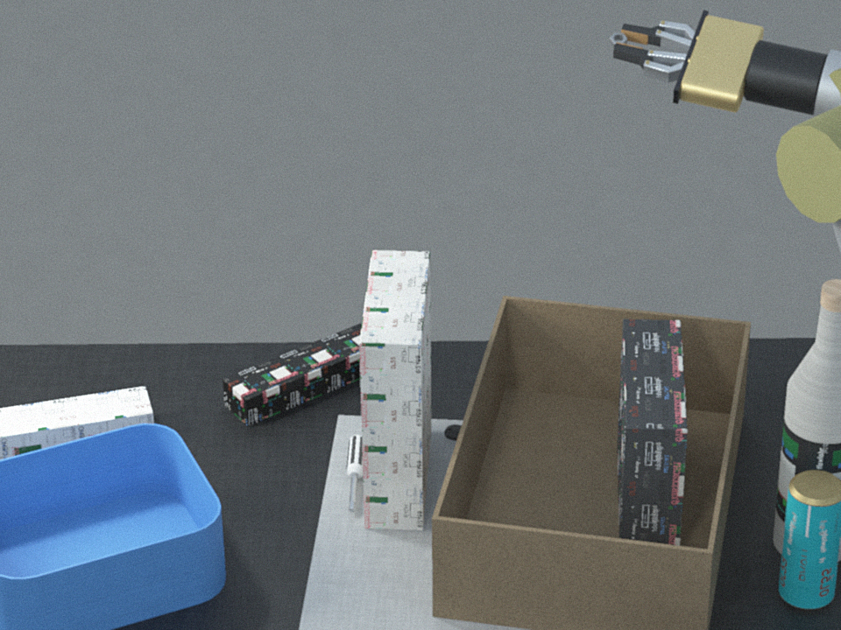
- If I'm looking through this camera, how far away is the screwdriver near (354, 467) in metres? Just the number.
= 2.50
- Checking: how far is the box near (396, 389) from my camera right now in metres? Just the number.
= 2.35
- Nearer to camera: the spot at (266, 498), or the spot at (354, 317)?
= spot at (266, 498)
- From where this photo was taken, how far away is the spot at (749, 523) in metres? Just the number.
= 2.45
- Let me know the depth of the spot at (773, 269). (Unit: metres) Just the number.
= 4.50
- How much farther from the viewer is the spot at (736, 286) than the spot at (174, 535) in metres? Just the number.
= 2.02
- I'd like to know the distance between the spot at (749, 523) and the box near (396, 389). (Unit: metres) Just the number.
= 0.39
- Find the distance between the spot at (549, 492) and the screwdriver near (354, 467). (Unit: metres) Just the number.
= 0.20
